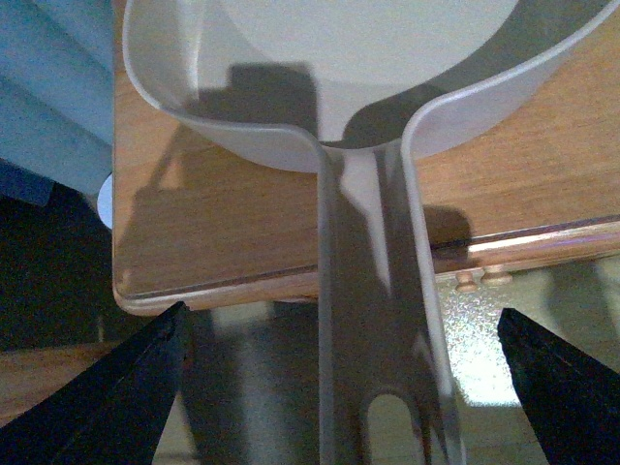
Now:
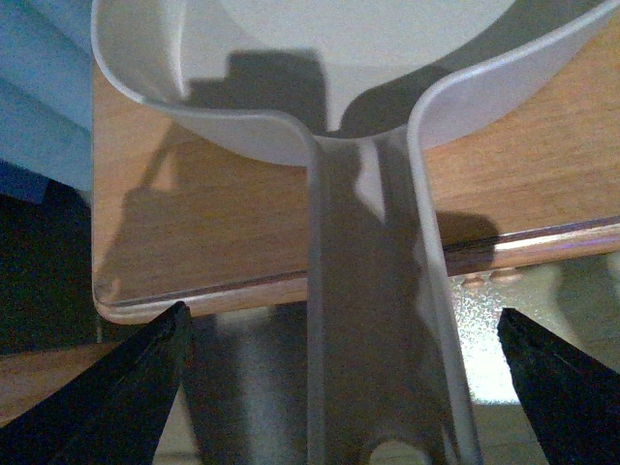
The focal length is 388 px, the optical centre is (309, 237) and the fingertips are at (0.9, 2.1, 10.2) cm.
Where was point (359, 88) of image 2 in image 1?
[359, 104]
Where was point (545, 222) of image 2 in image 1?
[524, 224]
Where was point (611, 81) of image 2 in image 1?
[584, 100]
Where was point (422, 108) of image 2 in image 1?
[415, 125]
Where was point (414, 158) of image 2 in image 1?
[407, 168]
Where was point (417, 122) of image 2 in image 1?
[409, 137]
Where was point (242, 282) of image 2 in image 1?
[253, 276]
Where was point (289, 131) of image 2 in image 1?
[301, 143]
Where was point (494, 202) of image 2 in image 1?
[479, 207]
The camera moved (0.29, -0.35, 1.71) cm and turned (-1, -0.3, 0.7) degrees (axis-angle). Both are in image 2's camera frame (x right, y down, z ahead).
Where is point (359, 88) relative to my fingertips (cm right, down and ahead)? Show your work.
Same point in image 1: (359, 104)
Lens distortion: small
Without the rotation = (359, 104) rotated by (1, 0.3, -0.7) degrees = (360, 96)
Disparity in y = 96 − 88 = 8 px, too small to triangulate
Depth by eye ≈ 17.5 cm
Right of the camera = (x − centre x) × depth ÷ focal length = (359 − 309) × 17.5 ÷ 388 = 2.3 cm
Down from the camera = (y − centre y) × depth ÷ focal length = (88 − 237) × 17.5 ÷ 388 = -6.7 cm
Offset = (right, down, depth) − fingertips = (2.3, -6.7, 17.5) − (0.9, 2.1, 10.2) = (1.4, -8.8, 7.3) cm
Between the fingers? no
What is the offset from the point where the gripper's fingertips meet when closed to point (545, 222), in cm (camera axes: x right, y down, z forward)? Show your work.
Same point in image 1: (524, 224)
Lens distortion: small
Without the rotation = (524, 224) rotated by (1, 0.3, -0.7) degrees = (527, 215)
Disparity in x = 527 − 545 = -18 px
Pixels from centre = 527 − 309 = 218 px
Depth = (focal length × move right − pixels from centre × move ahead) ÷ disparity = (388 × 0.29 − 218 × 1.71) ÷ (-18) = (112.52 − 372.78) ÷ (-18) = -260.26 ÷ (-18) = 14.5 cm
Right of the camera = (x − centre x) × depth ÷ focal length = (545 − 309) × 14.5 ÷ 388 = 8.8 cm
Down from the camera = (y − centre y) × depth ÷ focal length = (222 − 237) × 14.5 ÷ 388 = -0.6 cm
Offset = (right, down, depth) − fingertips = (8.8, -0.6, 14.5) − (0.9, 2.1, 10.2) = (7.9, -2.7, 4.3) cm
Between the fingers? no
